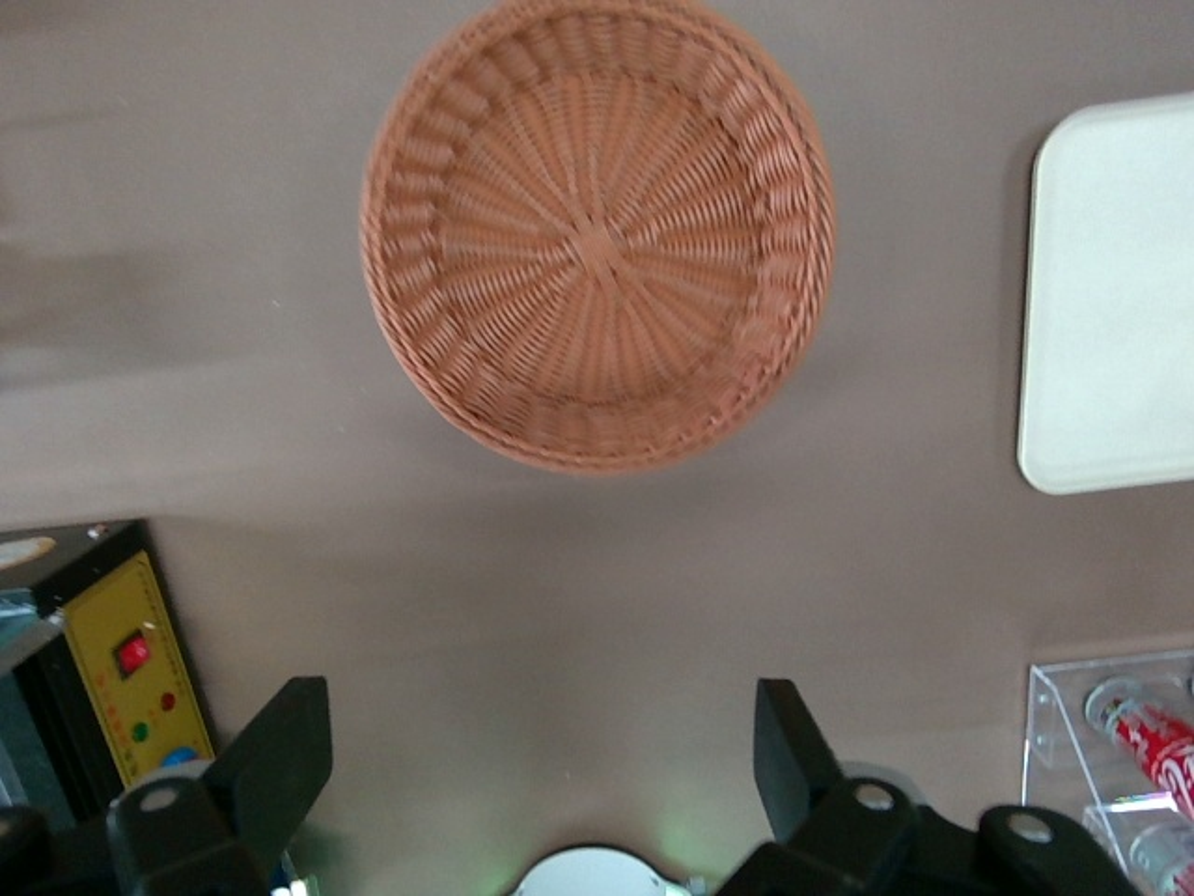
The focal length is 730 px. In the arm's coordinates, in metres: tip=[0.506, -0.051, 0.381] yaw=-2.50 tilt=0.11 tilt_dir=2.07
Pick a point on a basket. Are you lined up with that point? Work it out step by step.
Basket: pixel (599, 234)
Where the gripper would land: (589, 388)
Error right in the picture ≈ 0.009 m
Error up in the picture ≈ 0.106 m
Picture right, in the arm's axes = (cos(yaw), sin(yaw)) = (cos(-2.50), sin(-2.50)) = (-0.801, -0.598)
Picture up, in the arm's axes = (-sin(yaw), cos(yaw)) = (0.598, -0.801)
Move = error right * picture right + error up * picture up = 0.009 * (-0.801, -0.598) + 0.106 * (0.598, -0.801) = (0.056, -0.090) m
Goal = tip + move = (0.506, -0.051) + (0.056, -0.090) = (0.562, -0.141) m
Length of the move = sqrt(0.056^2 + (-0.090)^2) = 0.106 m
Lined up (within 0.02 m)? 0.106 >= 0.02, so no
